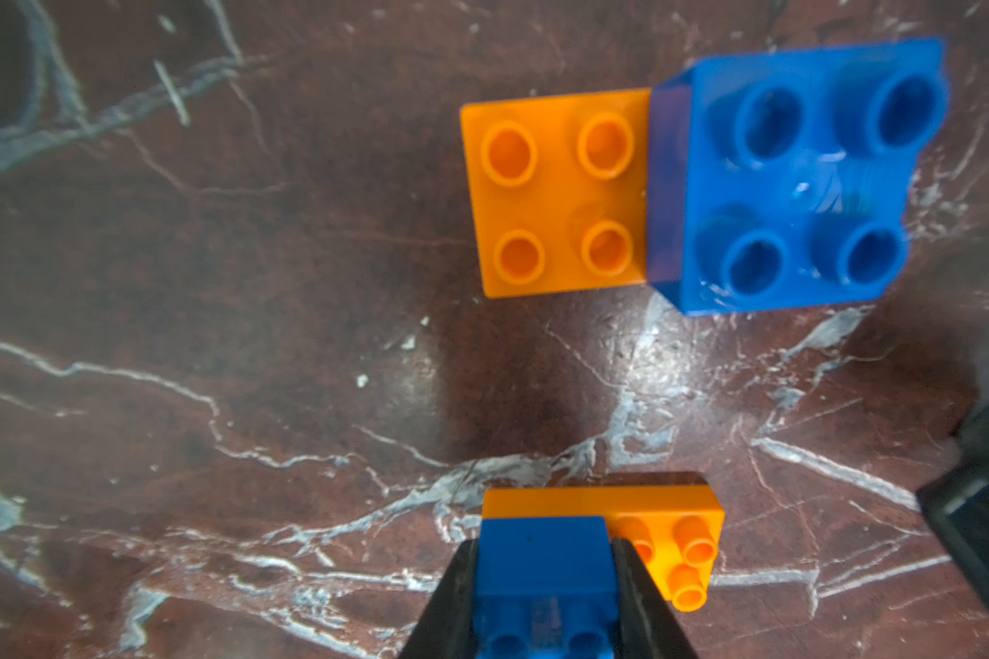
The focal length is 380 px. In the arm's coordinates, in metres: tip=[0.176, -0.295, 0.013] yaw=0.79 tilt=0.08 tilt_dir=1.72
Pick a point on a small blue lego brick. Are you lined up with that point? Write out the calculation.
Small blue lego brick: pixel (544, 581)
Spot straight below the gripper: (542, 554)
Gap right in the picture ~ 0.000 m
Gap up in the picture ~ 0.008 m (measured parallel to the ground, though from here the point appears below the landing spot)
Picture right, in the arm's axes = (cos(yaw), sin(yaw)) = (cos(0.79), sin(0.79)) = (0.704, 0.710)
Picture up, in the arm's axes = (-sin(yaw), cos(yaw)) = (-0.710, 0.704)
Move = gap right * picture right + gap up * picture up = 0.000 * (0.704, 0.710) + 0.008 * (-0.710, 0.704) = (-0.006, 0.006) m
New position = tip + move = (0.176, -0.295) + (-0.006, 0.006) = (0.170, -0.289) m
Distance to move = sqrt((-0.006)**2 + 0.006**2) = 0.008 m
Lined up (within 0.02 m)? 0.008 < 0.02, so yes
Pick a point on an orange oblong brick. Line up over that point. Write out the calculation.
Orange oblong brick: pixel (665, 530)
Spot straight below the gripper: (542, 554)
Gap right in the picture ~ 0.032 m
Gap up in the picture ~ 0.002 m
Picture right, in the arm's axes = (cos(yaw), sin(yaw)) = (cos(0.79), sin(0.79)) = (0.704, 0.710)
Picture up, in the arm's axes = (-sin(yaw), cos(yaw)) = (-0.710, 0.704)
Move = gap right * picture right + gap up * picture up = 0.032 * (0.704, 0.710) + 0.002 * (-0.710, 0.704) = (0.021, 0.024) m
New position = tip + move = (0.176, -0.295) + (0.021, 0.024) = (0.197, -0.271) m
Distance to move = sqrt(0.021**2 + 0.024**2) = 0.032 m
Lined up already (within 0.02 m)? 0.032 >= 0.02, so no
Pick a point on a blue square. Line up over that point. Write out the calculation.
Blue square: pixel (790, 177)
Spot straight below the gripper: (542, 554)
Gap right in the picture ~ 0.032 m
Gap up in the picture ~ 0.083 m
Picture right, in the arm's axes = (cos(yaw), sin(yaw)) = (cos(0.79), sin(0.79)) = (0.704, 0.710)
Picture up, in the arm's axes = (-sin(yaw), cos(yaw)) = (-0.710, 0.704)
Move = gap right * picture right + gap up * picture up = 0.032 * (0.704, 0.710) + 0.083 * (-0.710, 0.704) = (-0.036, 0.081) m
New position = tip + move = (0.176, -0.295) + (-0.036, 0.081) = (0.140, -0.214) m
Distance to move = sqrt((-0.036)**2 + 0.081**2) = 0.089 m
Lined up already (within 0.02 m)? 0.089 >= 0.02, so no
